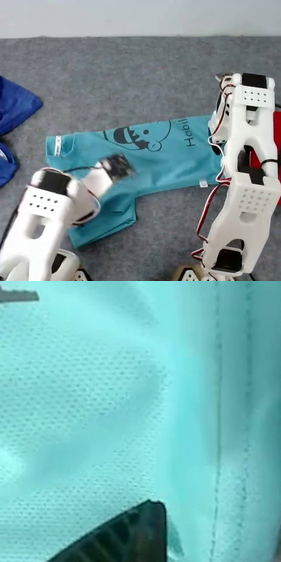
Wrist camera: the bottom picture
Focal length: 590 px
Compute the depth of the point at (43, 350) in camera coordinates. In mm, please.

132 mm

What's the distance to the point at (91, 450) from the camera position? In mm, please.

144 mm

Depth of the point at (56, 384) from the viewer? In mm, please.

136 mm

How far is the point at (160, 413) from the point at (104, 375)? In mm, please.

15 mm

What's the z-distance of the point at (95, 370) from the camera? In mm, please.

133 mm

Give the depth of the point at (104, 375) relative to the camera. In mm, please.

133 mm

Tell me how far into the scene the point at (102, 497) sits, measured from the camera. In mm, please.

150 mm

